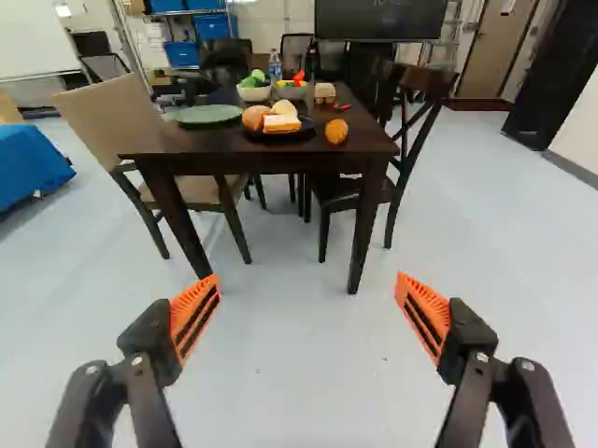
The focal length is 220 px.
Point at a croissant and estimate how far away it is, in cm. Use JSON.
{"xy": [336, 131], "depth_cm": 65.0}
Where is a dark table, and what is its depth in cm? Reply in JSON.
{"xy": [214, 144], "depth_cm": 65.4}
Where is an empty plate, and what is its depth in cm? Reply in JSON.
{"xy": [208, 113], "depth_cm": 86.1}
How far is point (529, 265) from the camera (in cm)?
123.9
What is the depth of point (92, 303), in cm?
107.0
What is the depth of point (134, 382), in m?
0.095
